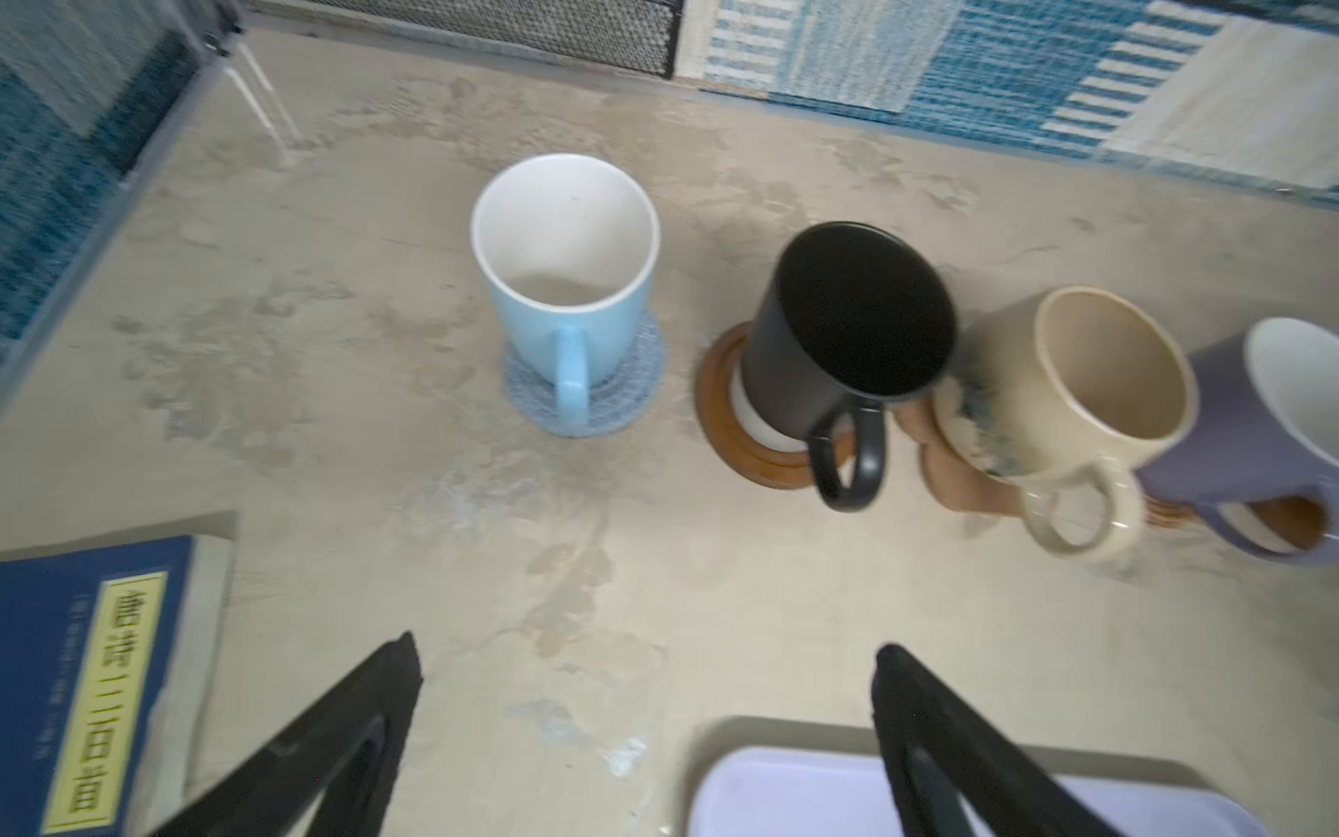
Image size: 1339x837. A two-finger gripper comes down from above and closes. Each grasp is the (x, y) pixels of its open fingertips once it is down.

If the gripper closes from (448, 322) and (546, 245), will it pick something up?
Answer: No

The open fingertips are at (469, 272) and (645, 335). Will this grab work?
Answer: Yes

